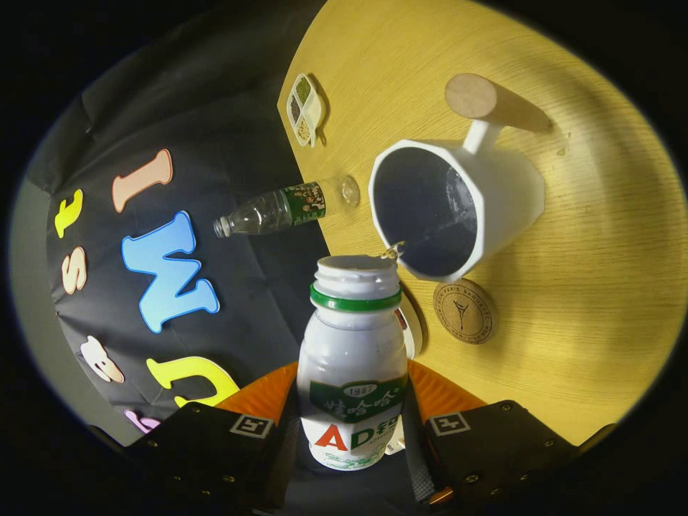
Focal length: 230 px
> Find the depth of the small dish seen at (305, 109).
37.7 cm.
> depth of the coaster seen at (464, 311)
21.9 cm.
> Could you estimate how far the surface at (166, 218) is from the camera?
58.8 cm.
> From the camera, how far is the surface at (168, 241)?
58.4 cm.
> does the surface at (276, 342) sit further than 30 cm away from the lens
Yes.
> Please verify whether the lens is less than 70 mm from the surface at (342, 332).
No.
